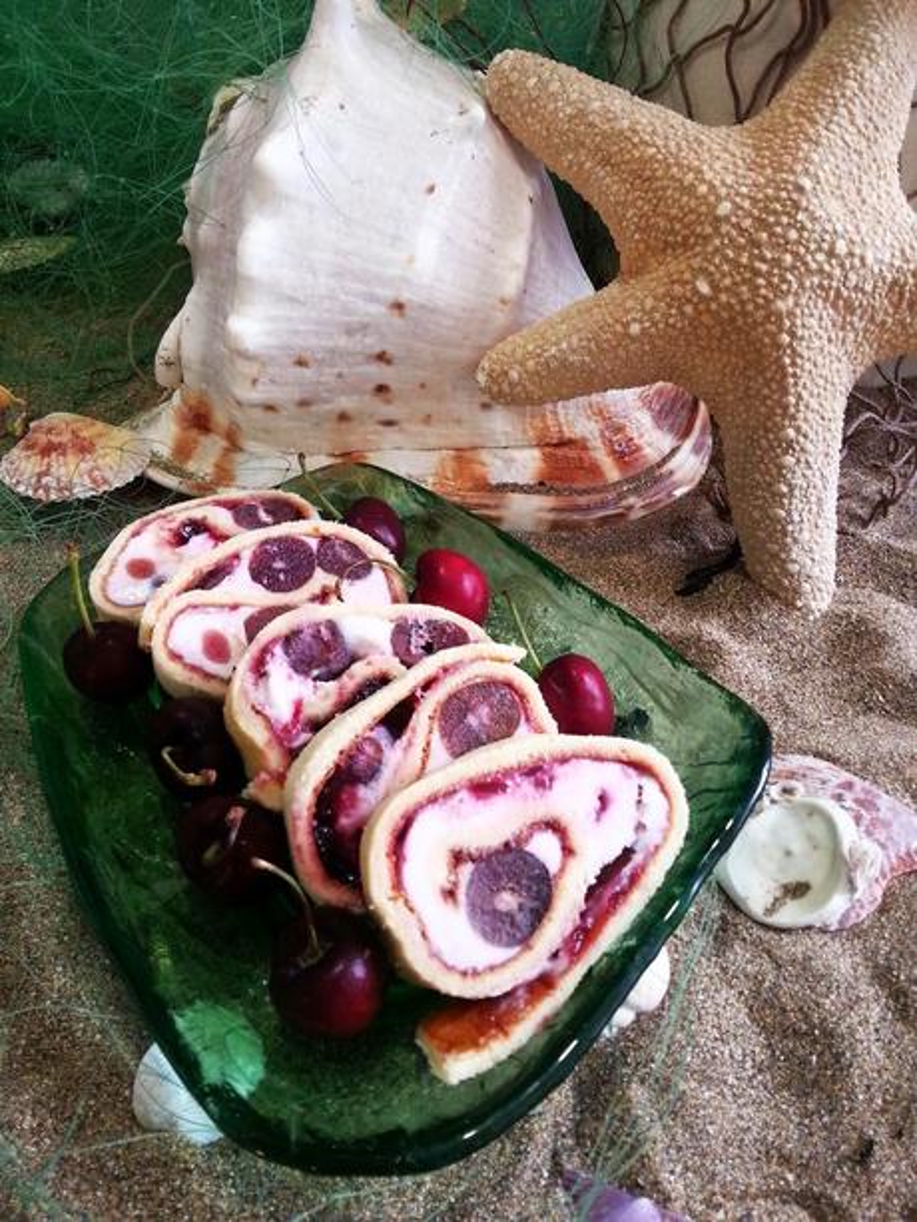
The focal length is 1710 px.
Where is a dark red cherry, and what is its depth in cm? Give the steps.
Pixel: (327, 975)
Edges: (317, 914), (339, 1037)
Size in pixels = sqrt((339 - 317)^2 + (1037 - 914)^2) = 125 px
Real size: about 2.6 cm
Distance = focal length * real size / size in pixels = 1710 * 2.6 / 125 = 35.6 cm
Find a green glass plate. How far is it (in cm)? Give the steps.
Pixel: (236, 945)
Edges: (134, 993), (738, 700)
Size in pixels = sqrt((738 - 134)^2 + (993 - 700)^2) = 671 px
Real size: about 15.0 cm
Distance = focal length * real size / size in pixels = 1710 * 15.0 / 671 = 38.2 cm
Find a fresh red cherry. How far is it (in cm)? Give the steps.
Pixel: (104, 652)
Edges: (70, 549), (126, 702)
Size in pixels = sqrt((126 - 70)^2 + (702 - 549)^2) = 163 px
Real size: about 4.0 cm
Distance = focal length * real size / size in pixels = 1710 * 4.0 / 163 = 42.0 cm
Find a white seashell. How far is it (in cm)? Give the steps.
Pixel: (168, 1103)
Edges: (138, 1065), (206, 1145)
Size in pixels = sqrt((206 - 138)^2 + (1145 - 1065)^2) = 105 px
Real size: about 2.4 cm
Distance = focal length * real size / size in pixels = 1710 * 2.4 / 105 = 39.1 cm
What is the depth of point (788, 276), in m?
0.487
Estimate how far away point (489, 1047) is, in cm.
35.3
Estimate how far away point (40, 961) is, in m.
0.417
